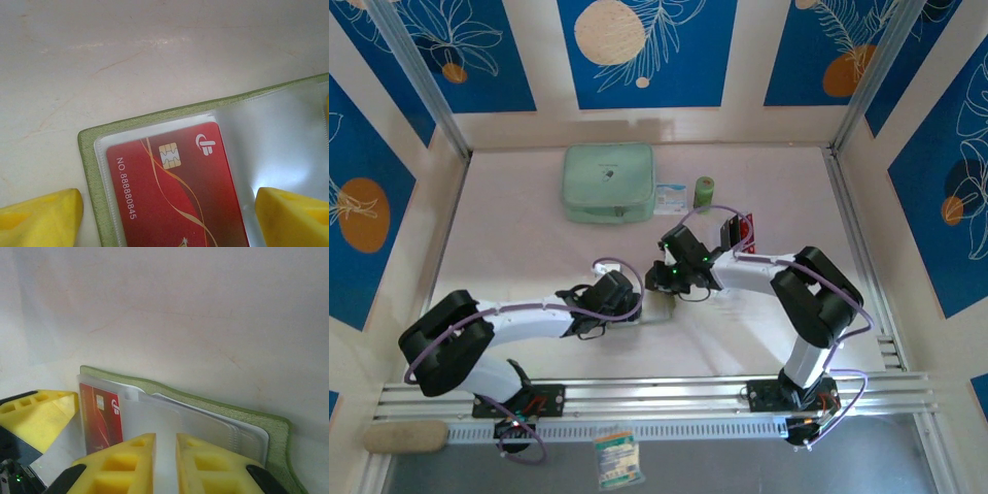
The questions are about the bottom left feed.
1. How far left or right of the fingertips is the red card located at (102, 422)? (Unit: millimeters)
48 to the left
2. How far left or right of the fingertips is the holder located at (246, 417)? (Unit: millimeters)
36 to the right
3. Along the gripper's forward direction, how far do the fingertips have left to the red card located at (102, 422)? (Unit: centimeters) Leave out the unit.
4.9
